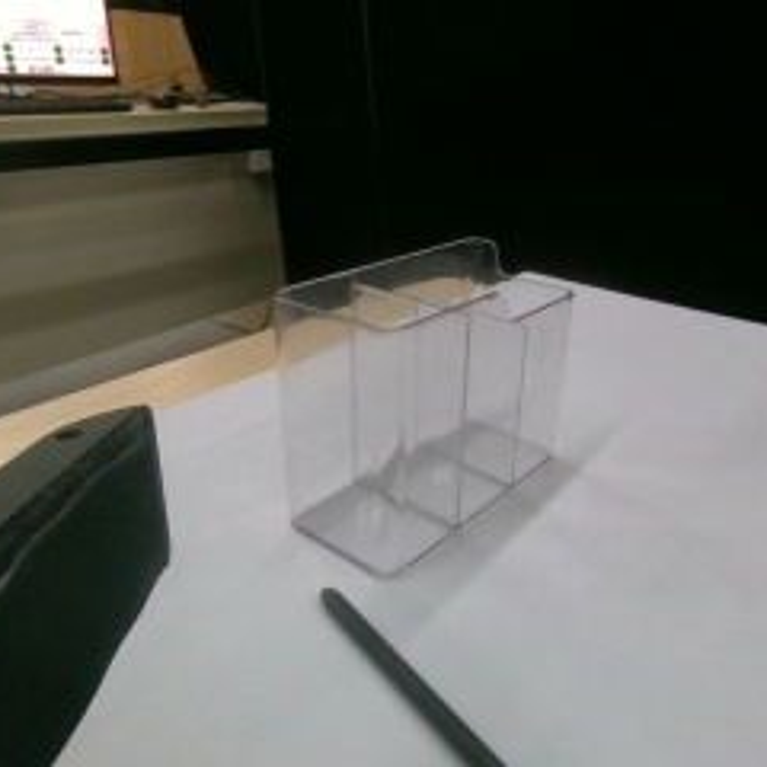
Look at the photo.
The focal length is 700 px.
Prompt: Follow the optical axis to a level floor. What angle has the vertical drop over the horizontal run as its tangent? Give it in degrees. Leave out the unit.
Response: 26

